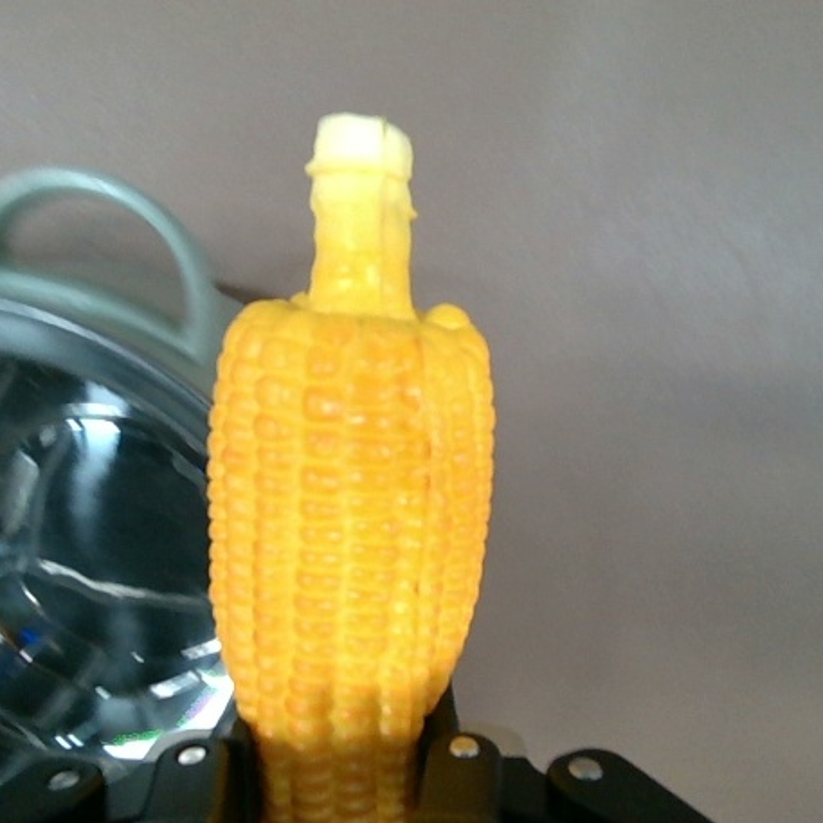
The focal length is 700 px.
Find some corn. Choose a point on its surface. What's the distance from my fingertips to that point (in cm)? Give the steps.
Where the fingertips would meet: pixel (347, 688), depth ≈ 16.4 cm
Corn: pixel (353, 541), depth ≈ 10.6 cm
Forward = object depth - fingertip depth = 10.6 - 16.4 = -5.8 cm
Right of the fingertips ≈ 0.5 cm
Down from the fingertips ≈ -4.4 cm
Straight-line distance = √(forward² + right² + down²) = √((-5.8)² + 0.5² + (-4.4)²) = 7.3 cm
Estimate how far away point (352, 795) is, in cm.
12.2
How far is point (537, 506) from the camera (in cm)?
32.7
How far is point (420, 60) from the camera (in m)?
0.281
